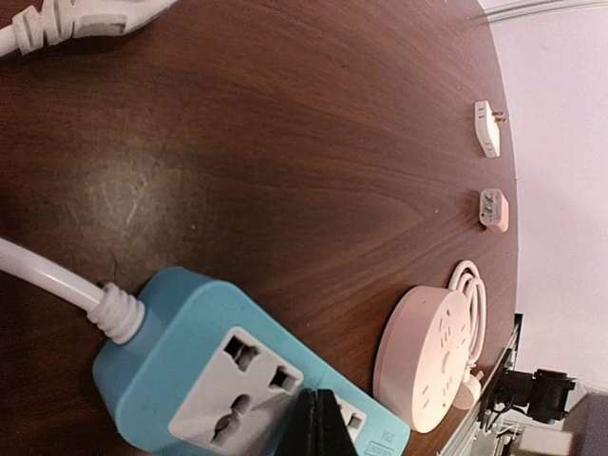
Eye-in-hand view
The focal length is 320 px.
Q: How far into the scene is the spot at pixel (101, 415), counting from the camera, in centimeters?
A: 7.5cm
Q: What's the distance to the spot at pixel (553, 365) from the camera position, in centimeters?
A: 53.8cm
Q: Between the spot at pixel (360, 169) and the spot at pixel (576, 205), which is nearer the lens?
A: the spot at pixel (360, 169)
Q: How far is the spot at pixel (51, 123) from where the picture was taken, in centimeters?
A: 6.6cm
